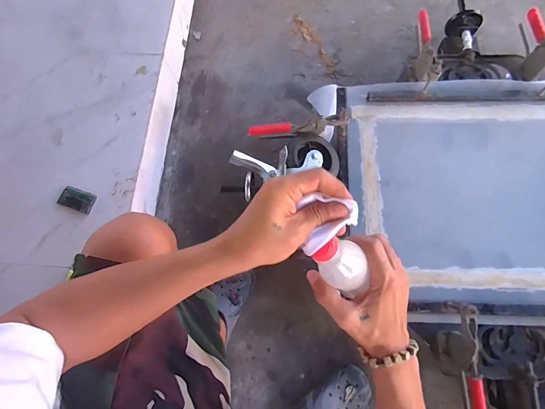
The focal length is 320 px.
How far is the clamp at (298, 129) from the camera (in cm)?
81.6
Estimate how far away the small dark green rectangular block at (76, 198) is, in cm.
79.0
